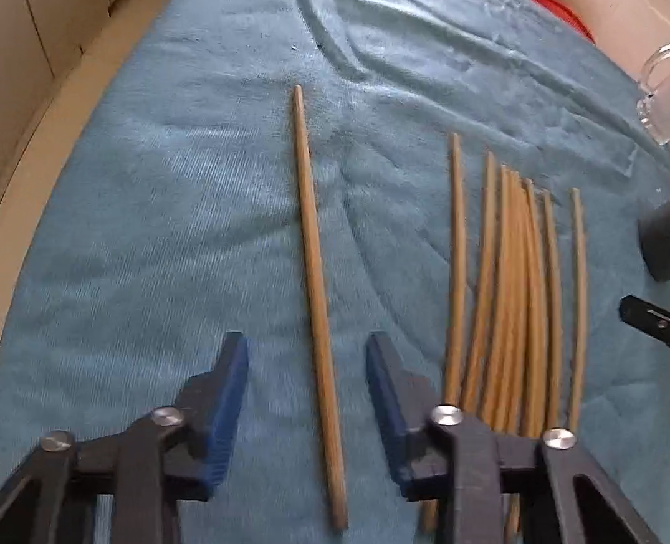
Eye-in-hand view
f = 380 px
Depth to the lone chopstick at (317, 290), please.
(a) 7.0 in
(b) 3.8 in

a

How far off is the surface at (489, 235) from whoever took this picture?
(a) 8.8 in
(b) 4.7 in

a

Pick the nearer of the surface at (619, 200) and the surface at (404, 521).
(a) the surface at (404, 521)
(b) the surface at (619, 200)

a

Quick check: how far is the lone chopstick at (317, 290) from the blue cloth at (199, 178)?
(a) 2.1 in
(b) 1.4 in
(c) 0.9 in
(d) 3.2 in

d

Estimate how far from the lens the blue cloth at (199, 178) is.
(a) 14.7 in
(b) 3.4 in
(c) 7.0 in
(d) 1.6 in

c

